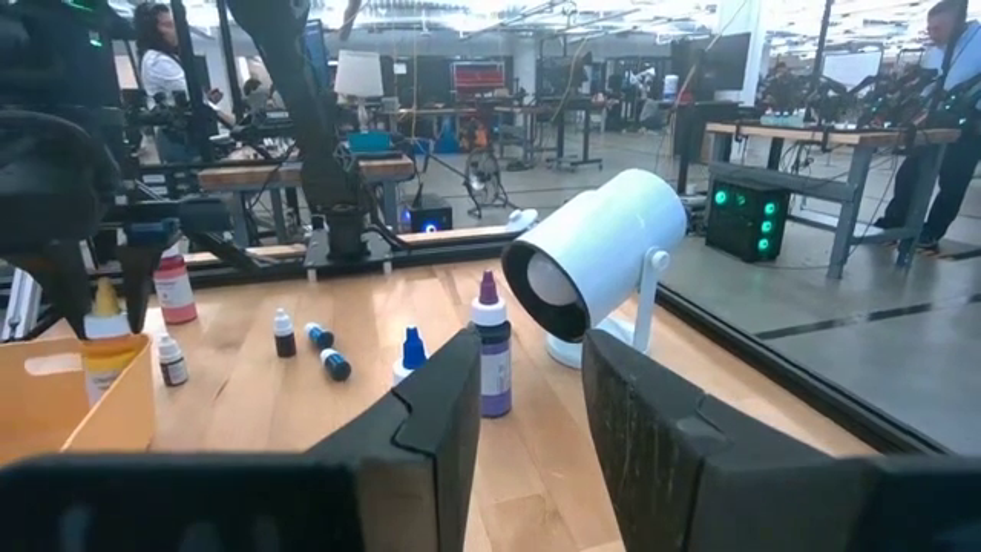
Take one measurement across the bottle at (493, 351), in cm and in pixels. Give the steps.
Actual span ≈ 11.6 cm
Edge pixels: (486, 272), (500, 415)
Span in the image = √((500 − 486)² + (415 − 272)²) = 144 px
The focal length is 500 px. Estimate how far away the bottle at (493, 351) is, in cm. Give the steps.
Depth = focal length × actual span ÷ span in the image = 500 × 11.6 ÷ 144 = 40.3 cm
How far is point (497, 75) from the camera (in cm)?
393.3
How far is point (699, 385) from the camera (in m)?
0.436
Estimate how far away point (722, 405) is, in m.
0.070
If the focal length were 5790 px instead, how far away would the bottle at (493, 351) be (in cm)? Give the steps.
Depth = focal length × actual span ÷ span in the image = 5790 × 11.6 ÷ 144 = 466.4 cm
